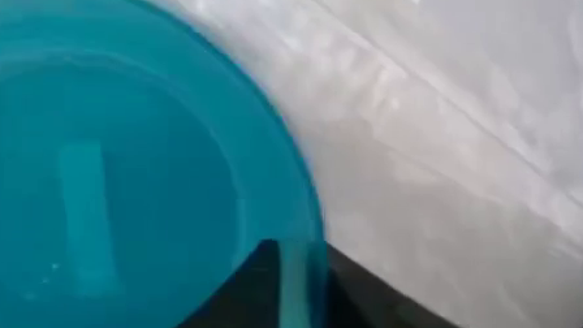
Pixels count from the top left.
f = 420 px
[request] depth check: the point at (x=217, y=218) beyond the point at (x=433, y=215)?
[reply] No
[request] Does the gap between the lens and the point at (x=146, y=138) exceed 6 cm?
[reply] Yes
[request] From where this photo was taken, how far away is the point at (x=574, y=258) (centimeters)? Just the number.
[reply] 17.7
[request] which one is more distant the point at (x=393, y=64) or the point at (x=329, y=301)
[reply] point at (x=393, y=64)
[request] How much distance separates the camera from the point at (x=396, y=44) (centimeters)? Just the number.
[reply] 14.0
